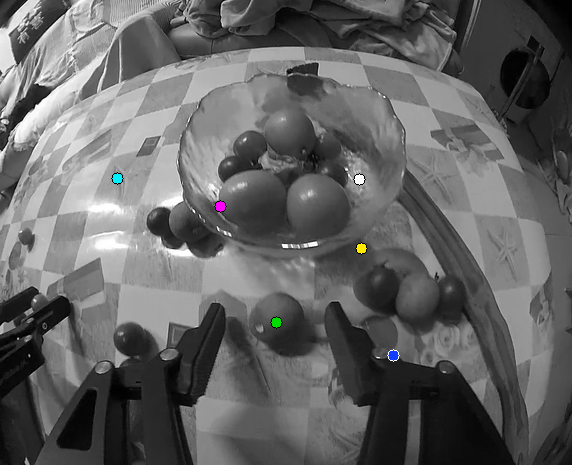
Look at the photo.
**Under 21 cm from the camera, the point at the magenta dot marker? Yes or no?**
yes

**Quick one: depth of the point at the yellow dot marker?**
13.7 cm

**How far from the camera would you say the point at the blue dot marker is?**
7.1 cm

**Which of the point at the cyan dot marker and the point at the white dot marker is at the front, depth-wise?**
the point at the white dot marker

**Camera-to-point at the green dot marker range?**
10.1 cm

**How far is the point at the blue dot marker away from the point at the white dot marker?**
11.0 cm

